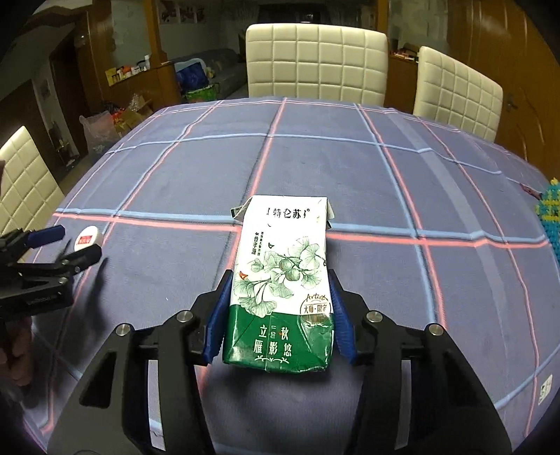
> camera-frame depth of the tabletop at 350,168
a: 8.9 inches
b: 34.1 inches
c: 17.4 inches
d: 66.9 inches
a: 8.9 inches
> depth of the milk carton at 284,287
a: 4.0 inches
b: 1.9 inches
a: 4.0 inches
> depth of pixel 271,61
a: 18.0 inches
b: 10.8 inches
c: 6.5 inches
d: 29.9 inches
a: 18.0 inches
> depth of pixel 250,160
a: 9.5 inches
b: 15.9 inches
a: 9.5 inches
